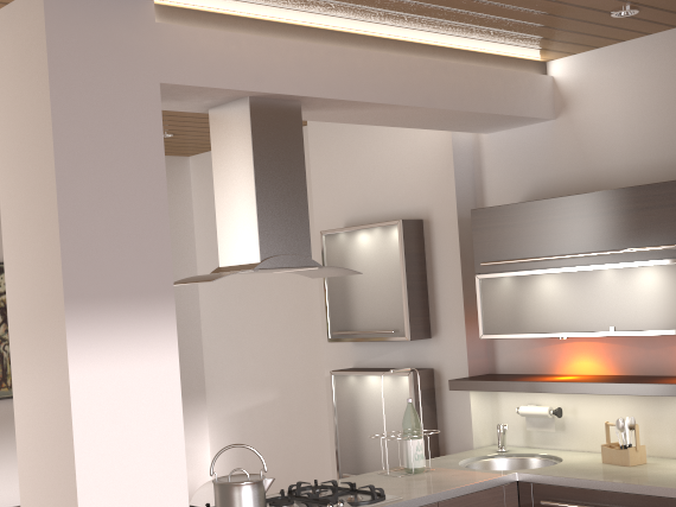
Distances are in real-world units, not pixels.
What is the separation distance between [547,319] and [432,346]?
2.78 feet

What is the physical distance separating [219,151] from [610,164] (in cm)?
181

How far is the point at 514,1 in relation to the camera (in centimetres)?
384

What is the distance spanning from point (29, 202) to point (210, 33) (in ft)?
2.80

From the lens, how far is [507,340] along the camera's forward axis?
513 cm

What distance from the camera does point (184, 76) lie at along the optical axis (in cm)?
352

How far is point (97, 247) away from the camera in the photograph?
324cm

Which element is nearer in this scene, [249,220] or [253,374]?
[249,220]

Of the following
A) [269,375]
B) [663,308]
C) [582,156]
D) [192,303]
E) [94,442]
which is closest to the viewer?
[94,442]

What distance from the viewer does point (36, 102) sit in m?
3.24

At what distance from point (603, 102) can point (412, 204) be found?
1107 millimetres

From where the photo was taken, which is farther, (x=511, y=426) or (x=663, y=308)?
(x=511, y=426)

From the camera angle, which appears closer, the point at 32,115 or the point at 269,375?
the point at 32,115

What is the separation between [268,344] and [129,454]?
10.7 feet

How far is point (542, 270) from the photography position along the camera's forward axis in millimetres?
4587

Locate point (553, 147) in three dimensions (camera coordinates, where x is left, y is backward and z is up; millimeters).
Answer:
(-989, -4917, 484)

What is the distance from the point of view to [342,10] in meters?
3.76

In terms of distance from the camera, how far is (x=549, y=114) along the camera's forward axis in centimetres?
487

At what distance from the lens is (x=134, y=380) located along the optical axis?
130 inches

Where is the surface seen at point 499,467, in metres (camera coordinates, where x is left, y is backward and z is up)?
(-0.75, -4.88, -0.99)

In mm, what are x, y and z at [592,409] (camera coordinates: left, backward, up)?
(-1148, -4787, -703)

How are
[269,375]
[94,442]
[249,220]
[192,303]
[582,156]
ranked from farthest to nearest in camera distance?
1. [192,303]
2. [269,375]
3. [582,156]
4. [249,220]
5. [94,442]

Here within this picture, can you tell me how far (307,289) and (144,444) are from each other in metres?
2.98
